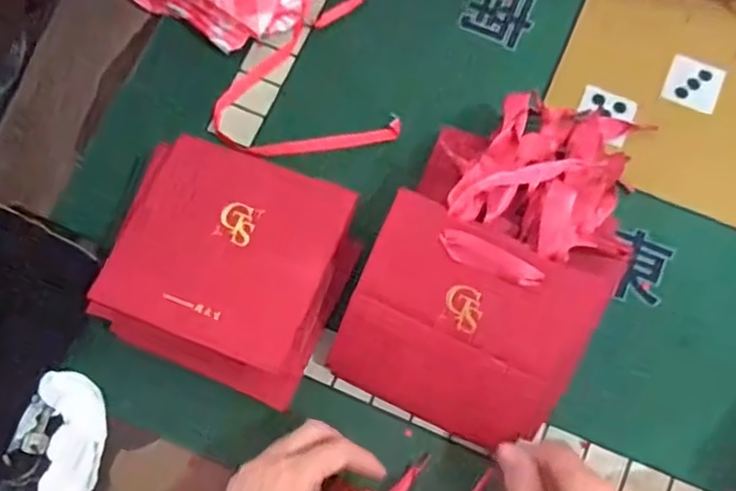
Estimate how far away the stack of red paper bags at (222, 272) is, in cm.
45.5
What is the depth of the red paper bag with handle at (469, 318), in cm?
42.6
